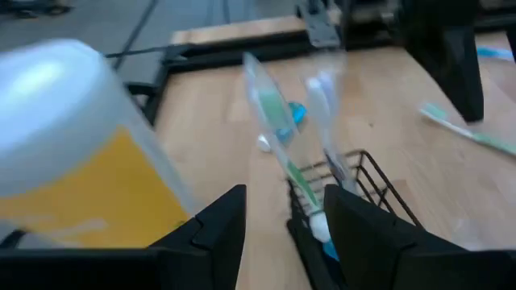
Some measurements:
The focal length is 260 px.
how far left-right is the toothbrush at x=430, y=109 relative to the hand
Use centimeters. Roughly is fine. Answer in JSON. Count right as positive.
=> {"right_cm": 23}
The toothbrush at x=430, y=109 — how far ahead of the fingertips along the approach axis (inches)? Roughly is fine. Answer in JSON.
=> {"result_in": 10}
